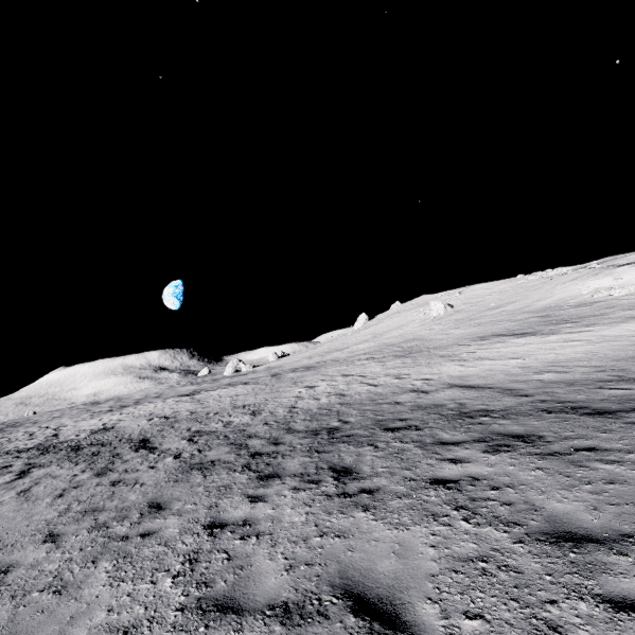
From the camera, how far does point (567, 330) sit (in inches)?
879

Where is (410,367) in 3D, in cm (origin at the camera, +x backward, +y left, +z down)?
(-2220, -611, 334)

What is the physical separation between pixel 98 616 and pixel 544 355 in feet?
63.4

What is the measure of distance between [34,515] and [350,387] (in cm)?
1456

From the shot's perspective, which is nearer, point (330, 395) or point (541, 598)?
point (541, 598)

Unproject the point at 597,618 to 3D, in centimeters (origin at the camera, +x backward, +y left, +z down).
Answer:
(-293, -243, 262)

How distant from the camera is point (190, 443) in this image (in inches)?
529

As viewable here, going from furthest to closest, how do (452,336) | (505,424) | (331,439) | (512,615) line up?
(452,336) → (331,439) → (505,424) → (512,615)

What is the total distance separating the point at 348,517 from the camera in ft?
17.8

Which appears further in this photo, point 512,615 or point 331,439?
point 331,439

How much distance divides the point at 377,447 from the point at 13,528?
8.63 m

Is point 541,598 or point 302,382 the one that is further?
point 302,382

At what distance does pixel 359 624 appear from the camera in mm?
3314

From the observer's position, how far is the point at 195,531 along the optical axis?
5.90 m

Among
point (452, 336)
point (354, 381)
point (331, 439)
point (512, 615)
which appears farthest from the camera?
point (452, 336)

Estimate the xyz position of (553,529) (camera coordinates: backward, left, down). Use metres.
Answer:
(-4.22, -2.95, 2.66)

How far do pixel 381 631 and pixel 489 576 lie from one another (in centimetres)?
134

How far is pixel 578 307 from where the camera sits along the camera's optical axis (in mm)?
28836

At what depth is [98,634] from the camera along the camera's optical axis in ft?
12.6

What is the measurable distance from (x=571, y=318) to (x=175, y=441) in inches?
1101

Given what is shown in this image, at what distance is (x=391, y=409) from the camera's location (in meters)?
12.8

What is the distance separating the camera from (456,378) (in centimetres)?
1618

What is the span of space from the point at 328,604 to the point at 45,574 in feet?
16.0
